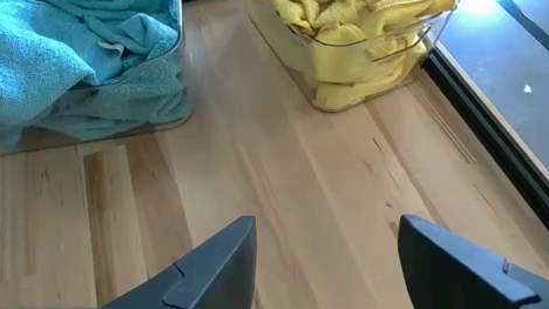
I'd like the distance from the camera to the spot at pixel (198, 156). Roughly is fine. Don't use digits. Forty-one centimetres.
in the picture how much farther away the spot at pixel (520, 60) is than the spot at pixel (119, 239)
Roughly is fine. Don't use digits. One hundred thirty-one centimetres.
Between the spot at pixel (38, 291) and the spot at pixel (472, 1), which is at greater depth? The spot at pixel (472, 1).
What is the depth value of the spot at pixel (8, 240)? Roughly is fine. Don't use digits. Thirty-six centimetres.
